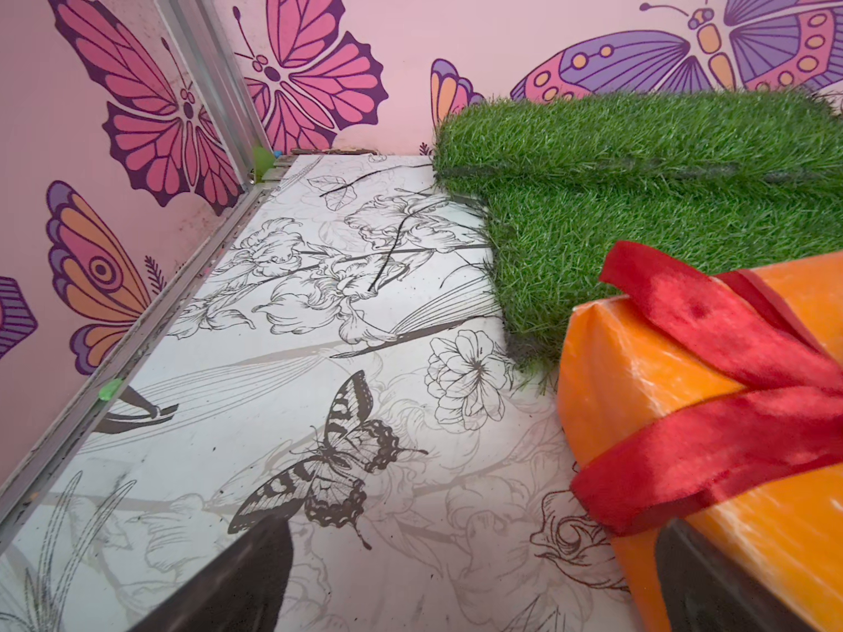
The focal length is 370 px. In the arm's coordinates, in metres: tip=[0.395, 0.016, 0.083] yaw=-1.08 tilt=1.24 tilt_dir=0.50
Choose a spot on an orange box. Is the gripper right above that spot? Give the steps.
Orange box: at (834, 534)
Where the gripper would land: (480, 597)
Offset right in the picture ≈ 0.088 m
Offset up in the picture ≈ -0.001 m
Picture right, in the arm's axes = (cos(yaw), sin(yaw)) = (cos(-1.08), sin(-1.08)) = (0.471, -0.882)
Picture up, in the arm's axes = (-sin(yaw), cos(yaw)) = (0.882, 0.471)
Move = offset right × picture right + offset up × picture up = 0.088 × (0.471, -0.882) + (-0.001) × (0.882, 0.471) = (0.041, -0.078) m
Goal = tip + move = (0.395, 0.016) + (0.041, -0.078) = (0.436, -0.062) m
Length of the move = √(0.041² + (-0.078)²) = 0.088 m
Lined up (within 0.02 m)? 0.088 ≥ 0.02, so no
